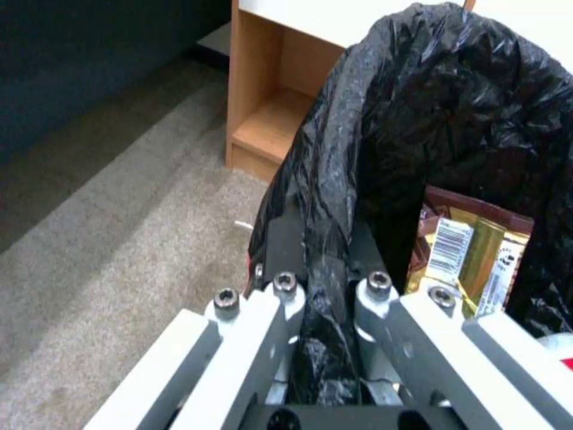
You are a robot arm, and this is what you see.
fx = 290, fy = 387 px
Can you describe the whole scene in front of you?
My gripper's fingers are on either side of the edge of a black plastic liner, and a food wrapper with a barcode lies inside the liner. Behind it is a wooden unit with an open compartment and a white top. The floor to the left is a speckled beige-grey, with a dark surface beyond it.
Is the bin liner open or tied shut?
Open
Estimate the distance that separates the spot at (x=221, y=153) and the crinkly black bag @ (x=454, y=119).
Around 24 inches
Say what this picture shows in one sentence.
My gripper is at the edge of a bin lined with a black plastic bag, with a brown and gold wrapper inside it.
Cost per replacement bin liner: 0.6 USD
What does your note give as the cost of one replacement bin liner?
One replacement bin liner costs 0.6 USD.
Not the pixel distance, the real one: how far is the spot at (x=423, y=182) from the spot at (x=152, y=232)?
Around 19 inches
Given the spot at (x=221, y=153) and the crinkly black bag @ (x=454, y=119), return the one closer to the camera.
The crinkly black bag @ (x=454, y=119)
